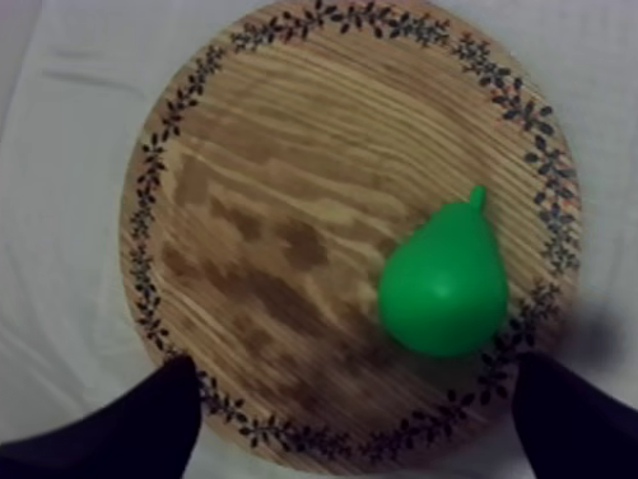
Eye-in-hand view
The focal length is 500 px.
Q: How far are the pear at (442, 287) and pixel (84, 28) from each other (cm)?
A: About 43.0 cm
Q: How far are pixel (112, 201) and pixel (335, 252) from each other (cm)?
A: About 21.8 cm
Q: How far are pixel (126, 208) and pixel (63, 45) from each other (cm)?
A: About 22.4 cm
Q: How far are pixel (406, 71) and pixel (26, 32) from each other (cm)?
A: About 42.5 cm
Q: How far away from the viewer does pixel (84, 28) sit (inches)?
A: About 16.8 in
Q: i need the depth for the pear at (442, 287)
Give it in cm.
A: About 22.8 cm
